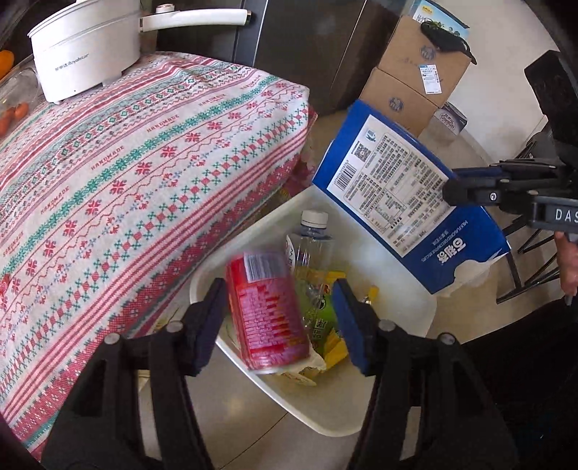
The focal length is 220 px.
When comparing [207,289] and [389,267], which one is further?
[389,267]

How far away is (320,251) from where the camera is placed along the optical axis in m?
0.263

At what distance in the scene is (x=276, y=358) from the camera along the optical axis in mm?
122

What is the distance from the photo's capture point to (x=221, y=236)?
0.575 feet

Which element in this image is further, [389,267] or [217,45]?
[217,45]

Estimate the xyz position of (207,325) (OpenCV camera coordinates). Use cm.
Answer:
(-2.9, 3.8, 7.8)

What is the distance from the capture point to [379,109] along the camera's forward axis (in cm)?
79.5

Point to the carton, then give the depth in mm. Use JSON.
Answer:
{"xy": [408, 195], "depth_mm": 146}

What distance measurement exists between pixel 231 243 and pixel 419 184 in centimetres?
16.3

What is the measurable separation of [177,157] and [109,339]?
0.512ft

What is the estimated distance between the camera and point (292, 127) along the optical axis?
22.0 centimetres

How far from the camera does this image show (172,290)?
14.7cm

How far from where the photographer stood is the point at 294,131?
0.219 meters

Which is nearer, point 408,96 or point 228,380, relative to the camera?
point 228,380

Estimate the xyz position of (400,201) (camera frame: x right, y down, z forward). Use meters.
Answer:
(0.094, -0.020, 0.153)

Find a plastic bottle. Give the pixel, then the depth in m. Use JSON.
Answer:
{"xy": [313, 242], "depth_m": 0.258}

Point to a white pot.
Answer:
[83,51]

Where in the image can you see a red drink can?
(266, 311)

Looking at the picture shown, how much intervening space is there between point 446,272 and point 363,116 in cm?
14.4

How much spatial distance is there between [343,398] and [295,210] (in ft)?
0.740

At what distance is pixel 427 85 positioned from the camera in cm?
60.4

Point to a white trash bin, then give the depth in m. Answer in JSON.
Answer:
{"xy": [325, 416], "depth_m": 0.154}
